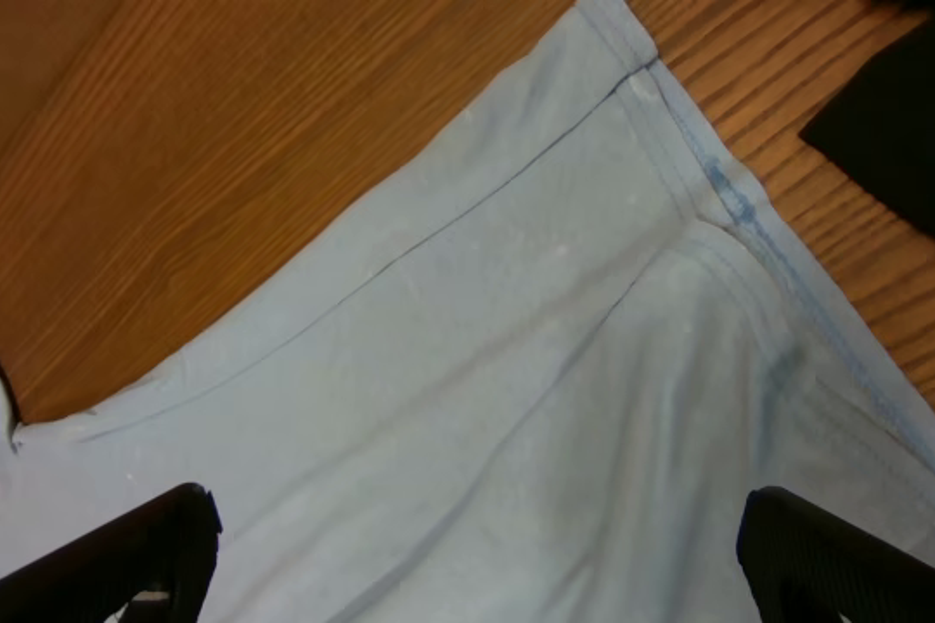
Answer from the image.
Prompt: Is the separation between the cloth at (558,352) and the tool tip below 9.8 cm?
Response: no

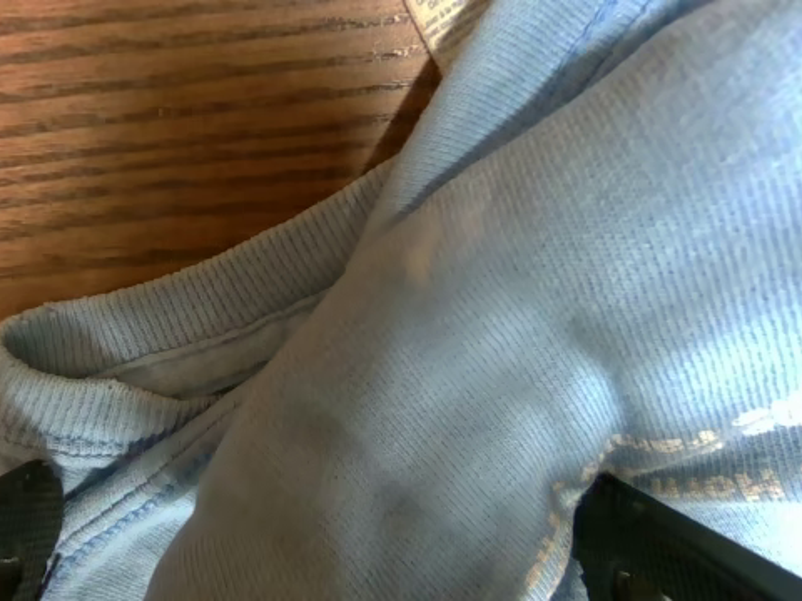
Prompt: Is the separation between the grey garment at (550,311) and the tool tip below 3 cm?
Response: no

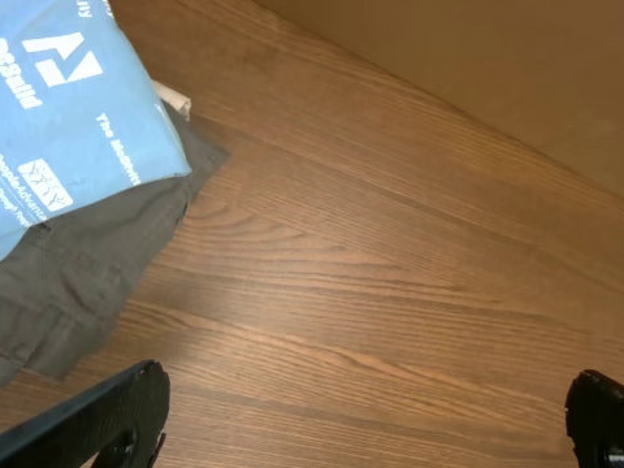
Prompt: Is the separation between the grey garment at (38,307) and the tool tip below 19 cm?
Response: no

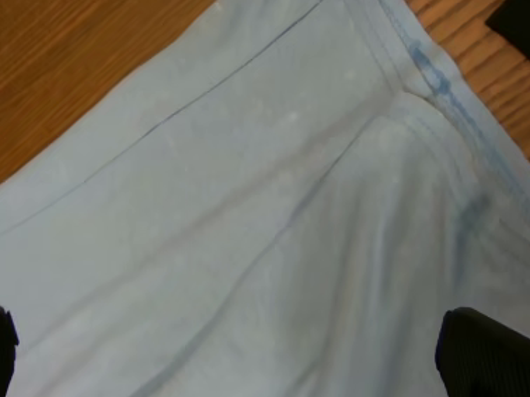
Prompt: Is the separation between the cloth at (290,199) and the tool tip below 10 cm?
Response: no

